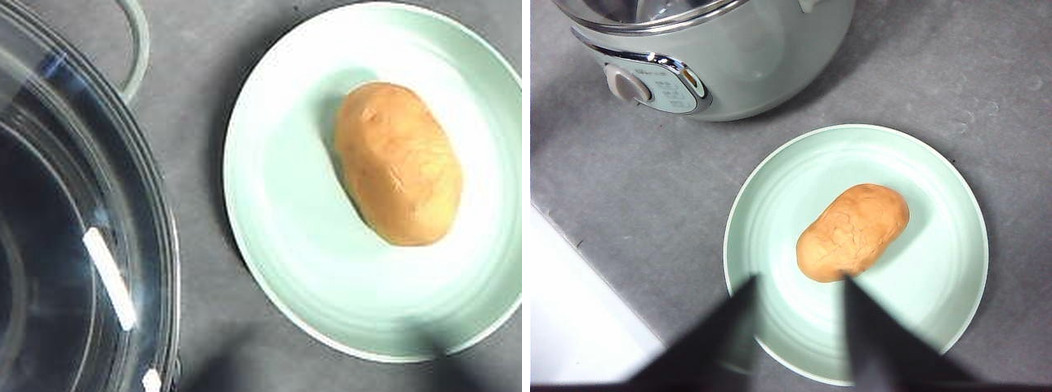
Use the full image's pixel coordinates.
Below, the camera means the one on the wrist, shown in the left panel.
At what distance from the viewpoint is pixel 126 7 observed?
312mm

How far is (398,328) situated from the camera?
45.0 cm

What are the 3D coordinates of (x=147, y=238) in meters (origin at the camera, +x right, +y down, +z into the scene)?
(-0.041, 0.015, 0.296)

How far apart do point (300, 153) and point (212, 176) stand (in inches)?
2.03

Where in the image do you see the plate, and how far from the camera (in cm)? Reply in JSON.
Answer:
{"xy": [288, 238], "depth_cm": 44.4}

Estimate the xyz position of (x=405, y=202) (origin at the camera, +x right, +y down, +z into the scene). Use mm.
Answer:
(76, 3, 413)

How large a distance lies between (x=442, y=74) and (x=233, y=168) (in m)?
0.146

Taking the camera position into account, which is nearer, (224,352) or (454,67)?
(224,352)

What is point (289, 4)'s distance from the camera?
464 mm

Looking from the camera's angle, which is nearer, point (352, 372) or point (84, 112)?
point (84, 112)

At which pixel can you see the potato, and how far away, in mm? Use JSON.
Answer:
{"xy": [400, 164], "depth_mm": 409}

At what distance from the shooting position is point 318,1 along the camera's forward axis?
468mm

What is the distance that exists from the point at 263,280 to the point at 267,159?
0.070 metres

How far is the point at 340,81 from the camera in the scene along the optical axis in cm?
46.3

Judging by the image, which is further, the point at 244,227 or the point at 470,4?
the point at 470,4

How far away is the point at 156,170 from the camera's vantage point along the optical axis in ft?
0.958

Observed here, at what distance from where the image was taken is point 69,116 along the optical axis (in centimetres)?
29.9

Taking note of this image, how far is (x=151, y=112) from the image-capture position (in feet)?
1.432

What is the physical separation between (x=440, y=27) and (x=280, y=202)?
0.145 metres
